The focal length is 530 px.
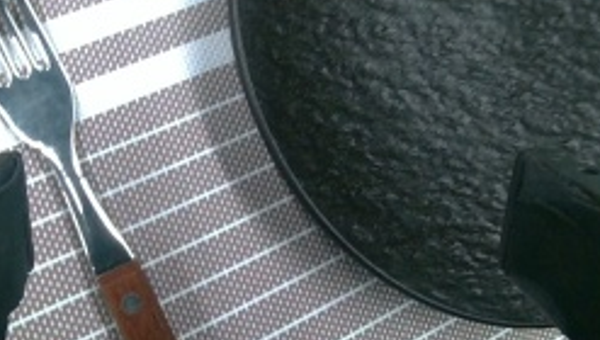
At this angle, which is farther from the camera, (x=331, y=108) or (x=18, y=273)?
(x=331, y=108)

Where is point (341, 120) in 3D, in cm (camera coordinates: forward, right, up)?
(17.4, 1.3, 1.6)

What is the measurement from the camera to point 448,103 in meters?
0.193

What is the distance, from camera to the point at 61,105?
15.5 centimetres

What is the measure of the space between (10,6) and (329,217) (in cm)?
11.9

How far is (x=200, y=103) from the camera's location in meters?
0.173

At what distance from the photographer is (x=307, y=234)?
18.3cm

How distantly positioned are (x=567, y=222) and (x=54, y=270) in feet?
0.444

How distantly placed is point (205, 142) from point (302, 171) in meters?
0.035

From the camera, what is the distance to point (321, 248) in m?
0.185

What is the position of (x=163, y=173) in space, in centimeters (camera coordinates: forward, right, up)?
(16.7, -4.4, -0.1)

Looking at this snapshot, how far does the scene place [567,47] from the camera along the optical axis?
213mm

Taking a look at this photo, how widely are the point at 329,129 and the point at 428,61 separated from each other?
1.90 inches

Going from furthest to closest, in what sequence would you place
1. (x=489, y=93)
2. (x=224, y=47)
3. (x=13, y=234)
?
(x=489, y=93) > (x=224, y=47) > (x=13, y=234)

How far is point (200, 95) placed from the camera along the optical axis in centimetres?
17.3

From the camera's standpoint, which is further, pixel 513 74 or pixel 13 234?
pixel 513 74

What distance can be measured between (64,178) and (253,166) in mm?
61

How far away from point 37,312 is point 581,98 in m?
0.206

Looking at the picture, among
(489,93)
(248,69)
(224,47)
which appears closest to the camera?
(248,69)

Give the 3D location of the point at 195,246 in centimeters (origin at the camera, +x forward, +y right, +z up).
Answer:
(17.0, -3.4, -2.5)

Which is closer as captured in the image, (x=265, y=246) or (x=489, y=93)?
(x=265, y=246)

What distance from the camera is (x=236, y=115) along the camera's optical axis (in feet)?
0.581

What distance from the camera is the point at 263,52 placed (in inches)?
6.27
